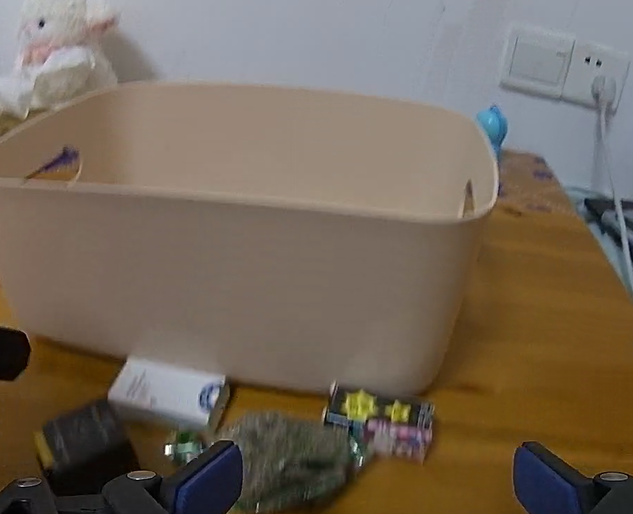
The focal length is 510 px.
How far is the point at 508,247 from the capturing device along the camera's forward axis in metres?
0.435

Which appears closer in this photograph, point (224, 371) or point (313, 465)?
point (313, 465)

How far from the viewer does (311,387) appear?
263mm

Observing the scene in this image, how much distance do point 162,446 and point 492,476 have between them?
0.167 metres

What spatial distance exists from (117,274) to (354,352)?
121mm

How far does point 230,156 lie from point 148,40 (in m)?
0.374

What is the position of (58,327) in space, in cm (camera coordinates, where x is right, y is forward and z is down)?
(-15.5, 28.4, 3.7)

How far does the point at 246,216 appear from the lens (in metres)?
0.209

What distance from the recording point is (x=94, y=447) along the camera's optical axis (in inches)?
8.01

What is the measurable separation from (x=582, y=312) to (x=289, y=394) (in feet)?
0.759

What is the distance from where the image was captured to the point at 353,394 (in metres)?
0.249

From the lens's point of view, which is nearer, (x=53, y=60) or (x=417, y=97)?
(x=53, y=60)

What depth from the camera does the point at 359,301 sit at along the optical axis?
0.225 meters

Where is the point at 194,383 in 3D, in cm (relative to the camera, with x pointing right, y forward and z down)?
(-6.5, 26.3, 6.4)

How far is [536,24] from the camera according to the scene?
0.591m

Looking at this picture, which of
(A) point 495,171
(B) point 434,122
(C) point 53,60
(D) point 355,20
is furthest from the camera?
(D) point 355,20

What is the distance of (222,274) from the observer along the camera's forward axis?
228 millimetres

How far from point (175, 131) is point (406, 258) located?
10.84 inches

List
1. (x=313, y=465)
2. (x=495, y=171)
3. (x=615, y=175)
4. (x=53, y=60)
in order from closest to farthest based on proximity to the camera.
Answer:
(x=313, y=465), (x=495, y=171), (x=53, y=60), (x=615, y=175)

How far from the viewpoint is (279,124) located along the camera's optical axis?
396 millimetres

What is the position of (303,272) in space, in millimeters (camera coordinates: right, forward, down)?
(-6, 221, 6)

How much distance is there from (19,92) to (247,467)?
529 millimetres

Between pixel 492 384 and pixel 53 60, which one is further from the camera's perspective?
pixel 53 60
